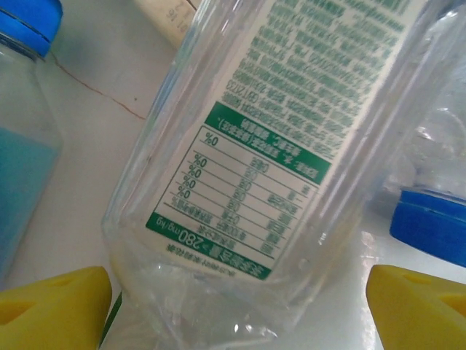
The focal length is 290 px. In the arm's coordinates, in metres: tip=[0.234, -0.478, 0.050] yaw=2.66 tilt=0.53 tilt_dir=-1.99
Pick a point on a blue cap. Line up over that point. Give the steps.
Blue cap: at (429, 220)
Where the gripper would land: (240, 263)
Gap right in the picture ~ 0.060 m
Gap up in the picture ~ 0.020 m
Picture right, in the arm's axes = (cos(yaw), sin(yaw)) = (cos(2.66), sin(2.66)) = (-0.886, 0.463)
Picture up, in the arm's axes = (-sin(yaw), cos(yaw)) = (-0.463, -0.886)
Move = gap right * picture right + gap up * picture up = 0.060 * (-0.886, 0.463) + 0.020 * (-0.463, -0.886) = (-0.062, 0.010) m
Goal = tip + move = (0.234, -0.478) + (-0.062, 0.010) = (0.172, -0.468) m
Length of the move = sqrt((-0.062)**2 + 0.010**2) = 0.063 m
Already lined up (within 0.02 m)? 0.063 >= 0.02, so no
